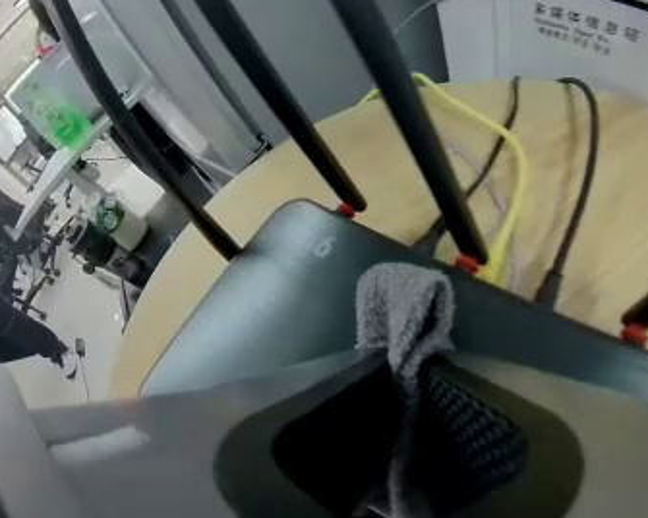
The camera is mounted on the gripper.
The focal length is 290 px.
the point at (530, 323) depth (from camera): 94 millimetres
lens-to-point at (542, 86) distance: 187 millimetres
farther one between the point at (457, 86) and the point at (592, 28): The point at (457, 86)
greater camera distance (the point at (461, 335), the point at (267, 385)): The point at (461, 335)
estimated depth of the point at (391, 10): 393 millimetres
